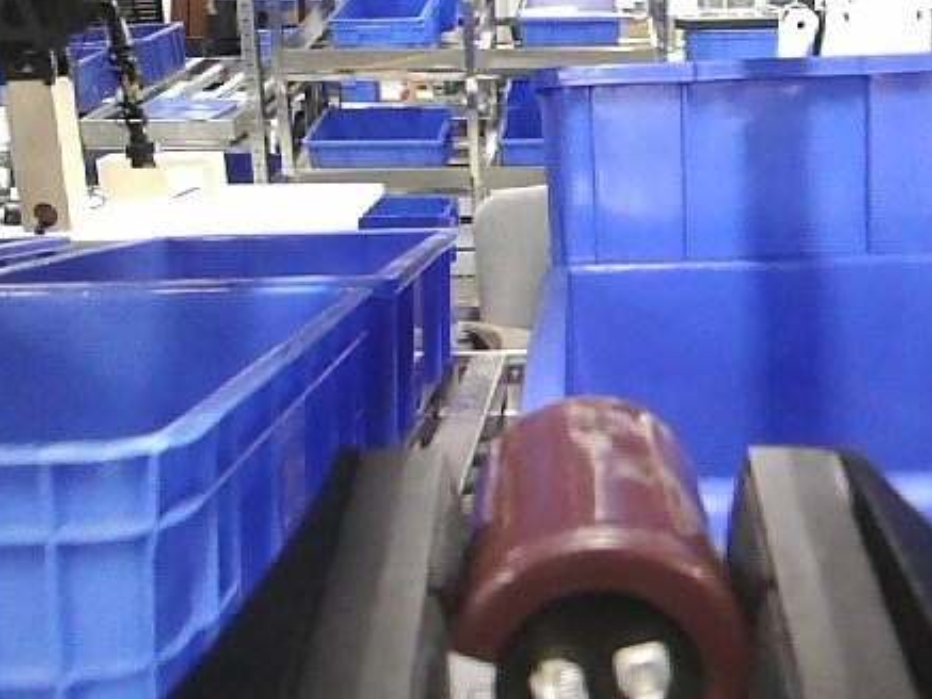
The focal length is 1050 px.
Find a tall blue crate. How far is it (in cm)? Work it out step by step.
Pixel: (847, 154)
Opposite edges: (768, 60), (776, 256)
Size in pixels = sqrt((776 - 768)^2 + (256 - 60)^2) = 196 px
Physical size ≈ 13.6 cm
Distance from the camera = focal length * physical size / size in pixels = 1050 * 13.6 / 196 = 72.9 cm
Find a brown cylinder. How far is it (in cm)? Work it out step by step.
Pixel: (598, 582)
Opposite edges: (466, 590), (728, 590)
Size in pixels = 728 - 466 = 262 px
Physical size ≈ 2.4 cm
Distance from the camera = focal length * physical size / size in pixels = 1050 * 2.4 / 262 = 9.6 cm
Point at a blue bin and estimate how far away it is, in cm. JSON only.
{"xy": [122, 452], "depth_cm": 33.2}
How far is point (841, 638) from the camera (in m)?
0.086
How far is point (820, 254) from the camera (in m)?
0.732
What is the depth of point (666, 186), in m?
0.735
